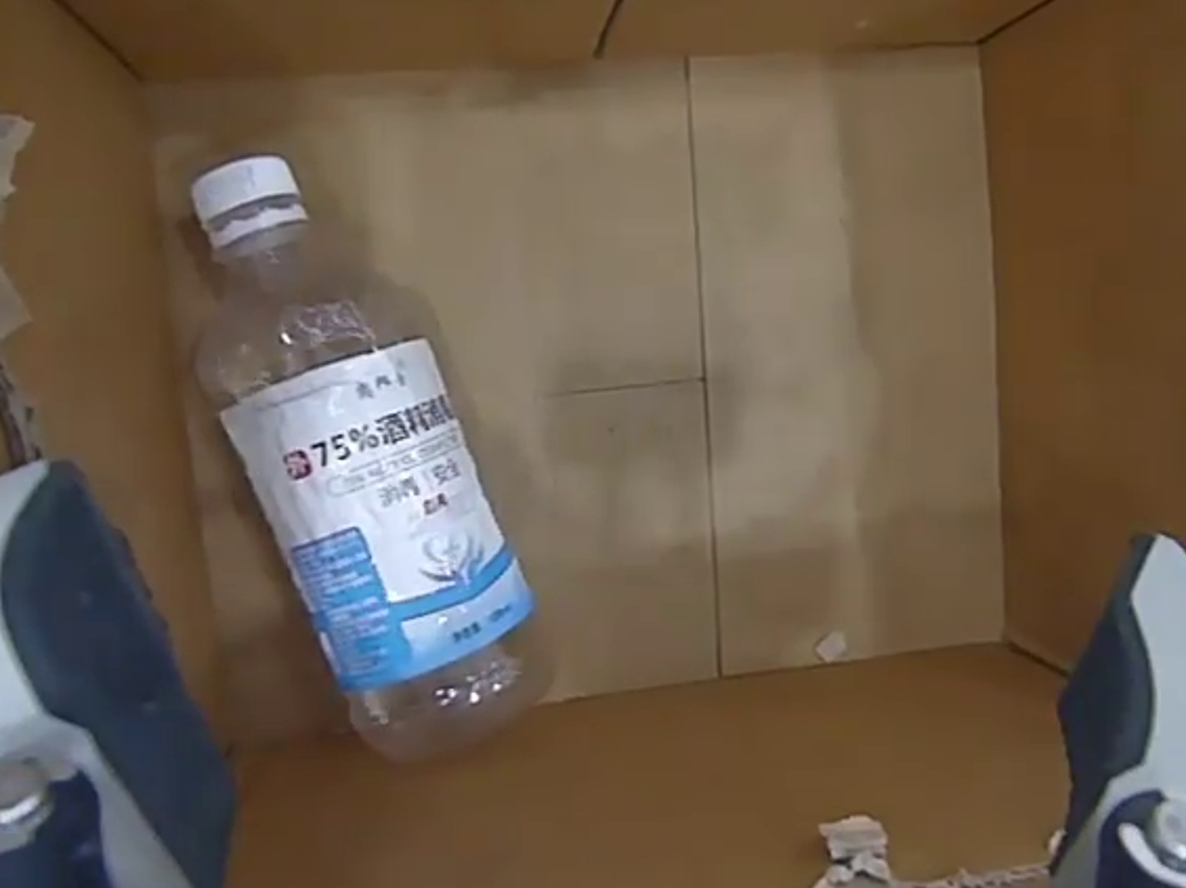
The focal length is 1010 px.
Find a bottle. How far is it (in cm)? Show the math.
Pixel: (315, 368)
Edge pixels: (230, 163), (483, 735)
Size in the image = √((483 - 230)² + (735 - 163)²) = 625 px
True size ≈ 18.0 cm
Distance from the camera = focal length × true size / size in the image = 1010 × 18.0 / 625 = 29.1 cm
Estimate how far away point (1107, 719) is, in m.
0.102
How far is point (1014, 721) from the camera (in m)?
0.318
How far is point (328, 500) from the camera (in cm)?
27.9
